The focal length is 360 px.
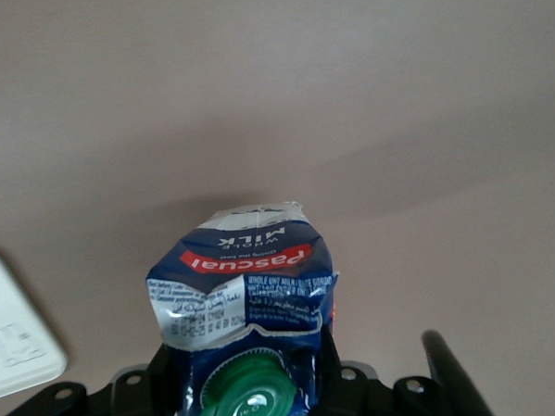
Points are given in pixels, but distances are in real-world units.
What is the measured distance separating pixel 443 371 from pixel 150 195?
368 mm

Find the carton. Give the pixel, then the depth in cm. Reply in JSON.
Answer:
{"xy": [245, 275], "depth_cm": 13.3}

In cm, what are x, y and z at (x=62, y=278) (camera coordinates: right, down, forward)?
(-28.6, 9.4, 47.0)

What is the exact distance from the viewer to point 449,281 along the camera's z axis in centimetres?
50.0

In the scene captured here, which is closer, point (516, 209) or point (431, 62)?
point (431, 62)

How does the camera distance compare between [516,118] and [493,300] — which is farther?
[493,300]

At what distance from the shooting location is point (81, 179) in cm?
42.9

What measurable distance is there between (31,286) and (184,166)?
27.2 centimetres

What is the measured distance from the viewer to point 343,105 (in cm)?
41.5

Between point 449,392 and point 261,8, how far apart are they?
1.253 ft

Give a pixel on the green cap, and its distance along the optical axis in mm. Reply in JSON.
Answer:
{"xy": [248, 398], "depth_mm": 123}

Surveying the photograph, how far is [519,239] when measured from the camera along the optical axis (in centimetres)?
48.3

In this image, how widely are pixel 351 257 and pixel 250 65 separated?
27.1cm

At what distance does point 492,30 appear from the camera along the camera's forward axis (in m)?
0.396

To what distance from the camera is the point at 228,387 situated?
0.402 ft

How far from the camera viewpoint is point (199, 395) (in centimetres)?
12.6

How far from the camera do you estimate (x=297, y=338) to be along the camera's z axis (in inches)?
5.06

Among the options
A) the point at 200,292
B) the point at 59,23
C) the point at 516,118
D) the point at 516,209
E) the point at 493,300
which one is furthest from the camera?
the point at 493,300

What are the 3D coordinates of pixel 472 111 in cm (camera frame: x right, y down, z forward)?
(23.0, -11.4, 42.4)
